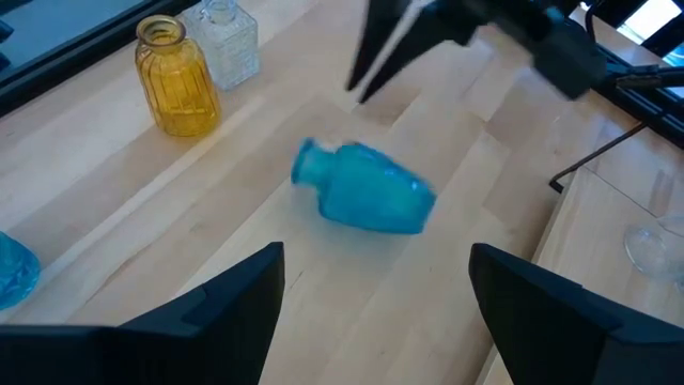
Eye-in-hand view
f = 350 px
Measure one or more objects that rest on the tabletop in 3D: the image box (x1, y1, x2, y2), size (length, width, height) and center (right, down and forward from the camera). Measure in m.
- amber glass bottle: [136, 15, 220, 136]; [0.055, 0.049, 0.109]; [-0.148, -0.094, 0.321] m

